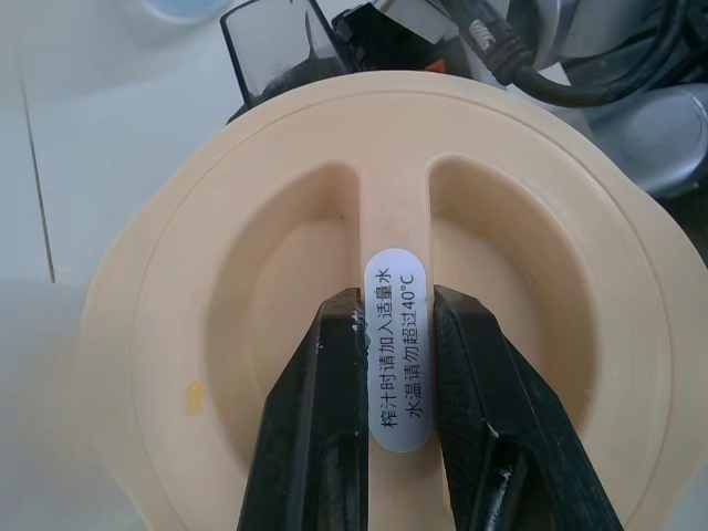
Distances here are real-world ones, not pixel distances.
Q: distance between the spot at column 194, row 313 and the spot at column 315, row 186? 4.3 centimeters
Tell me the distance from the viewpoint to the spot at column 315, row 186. 11.0 centimeters
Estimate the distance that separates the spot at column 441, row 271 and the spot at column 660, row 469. 6.2 centimeters
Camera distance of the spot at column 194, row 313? 9.9 centimeters
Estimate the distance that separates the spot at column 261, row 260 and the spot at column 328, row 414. 6.1 centimeters
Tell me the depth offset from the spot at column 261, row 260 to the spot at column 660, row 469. -3.0 centimeters
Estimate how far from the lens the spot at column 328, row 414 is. 6.2 centimeters
